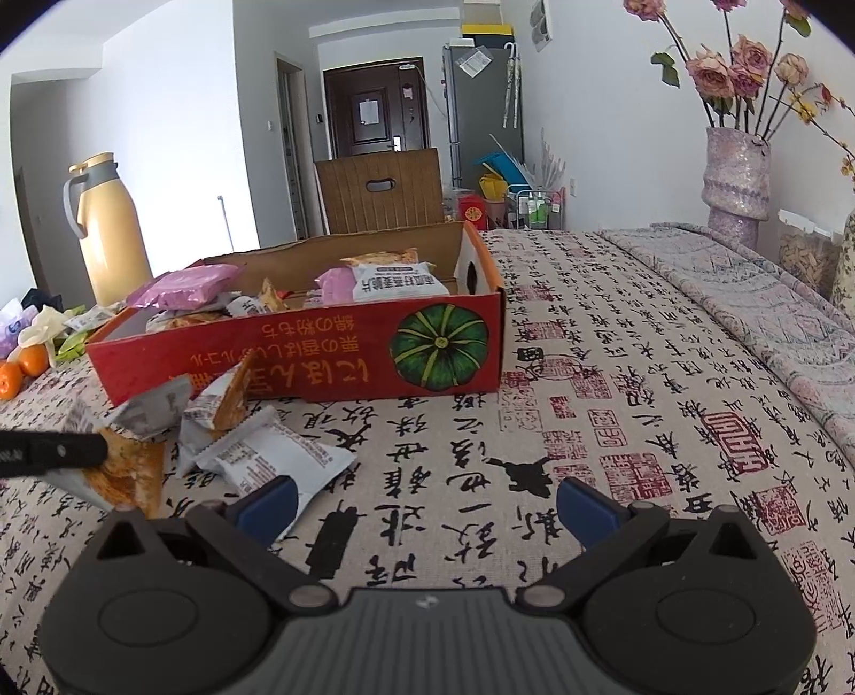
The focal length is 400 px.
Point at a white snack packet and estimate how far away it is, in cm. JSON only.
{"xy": [378, 283], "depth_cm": 25.6}
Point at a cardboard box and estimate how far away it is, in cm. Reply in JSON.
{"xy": [428, 346], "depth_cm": 23.7}
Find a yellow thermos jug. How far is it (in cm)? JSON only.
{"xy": [105, 223], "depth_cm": 51.4}
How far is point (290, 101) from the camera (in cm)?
308.0
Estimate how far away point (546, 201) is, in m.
1.853
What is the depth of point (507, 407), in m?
0.246
